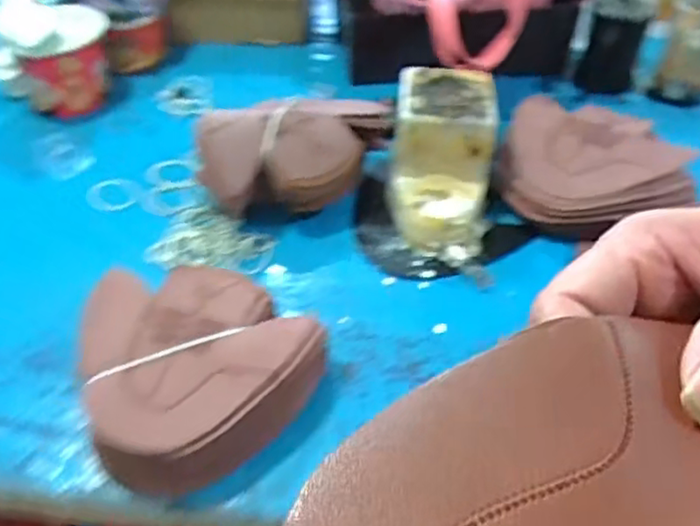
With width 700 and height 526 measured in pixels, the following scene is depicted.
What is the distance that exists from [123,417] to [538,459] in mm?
426

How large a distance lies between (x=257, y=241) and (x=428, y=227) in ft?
0.60

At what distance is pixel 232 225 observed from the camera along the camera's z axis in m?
0.72

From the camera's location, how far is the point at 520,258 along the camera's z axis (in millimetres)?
706

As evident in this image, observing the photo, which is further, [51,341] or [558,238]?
[558,238]

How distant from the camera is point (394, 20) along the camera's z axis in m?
0.93

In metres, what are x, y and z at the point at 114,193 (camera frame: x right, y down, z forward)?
(-0.280, -0.083, 0.776)

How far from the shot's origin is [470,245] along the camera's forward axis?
711mm

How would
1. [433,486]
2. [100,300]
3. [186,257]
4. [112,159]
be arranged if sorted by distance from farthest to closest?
1. [112,159]
2. [186,257]
3. [100,300]
4. [433,486]

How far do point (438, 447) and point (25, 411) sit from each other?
0.52m

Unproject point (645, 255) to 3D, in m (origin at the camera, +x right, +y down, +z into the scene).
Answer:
(0.085, -0.002, 0.199)

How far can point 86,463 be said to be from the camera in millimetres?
529

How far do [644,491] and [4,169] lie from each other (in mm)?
847

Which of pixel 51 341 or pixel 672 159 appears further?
pixel 672 159

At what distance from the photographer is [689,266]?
0.653ft

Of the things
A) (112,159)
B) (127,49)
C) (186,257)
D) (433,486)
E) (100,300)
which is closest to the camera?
(433,486)

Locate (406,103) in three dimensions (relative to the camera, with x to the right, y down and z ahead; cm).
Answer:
(6.0, -17.1, 71.3)

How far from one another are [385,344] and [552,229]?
238 mm

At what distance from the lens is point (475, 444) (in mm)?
152

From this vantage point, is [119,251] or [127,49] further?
[127,49]

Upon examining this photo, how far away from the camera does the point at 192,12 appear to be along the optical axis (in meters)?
1.06

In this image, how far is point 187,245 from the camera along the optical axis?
708mm

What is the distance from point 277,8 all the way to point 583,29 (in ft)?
1.52
